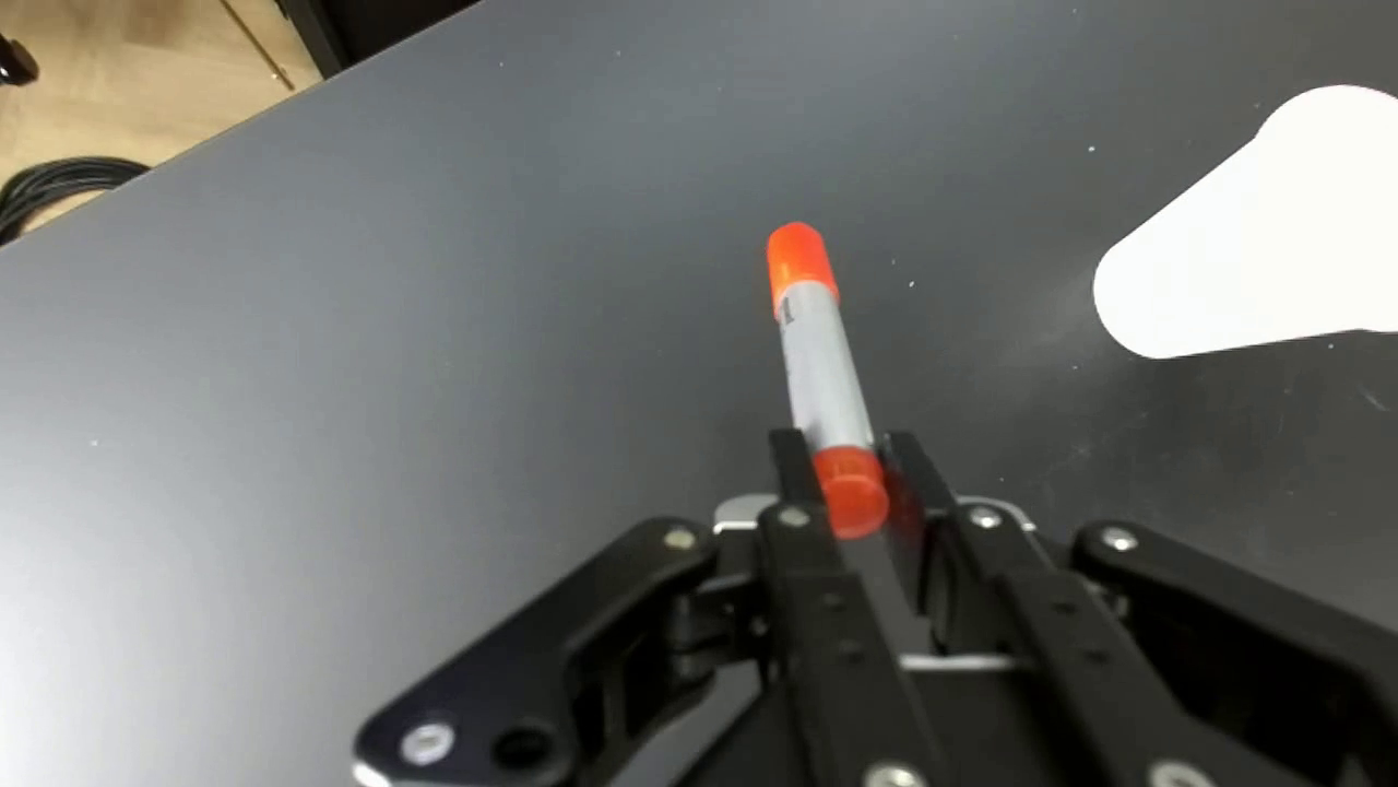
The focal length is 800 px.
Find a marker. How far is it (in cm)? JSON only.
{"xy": [822, 380], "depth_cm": 18.8}
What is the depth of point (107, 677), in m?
0.29
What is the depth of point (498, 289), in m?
0.34
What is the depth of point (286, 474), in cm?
31.1
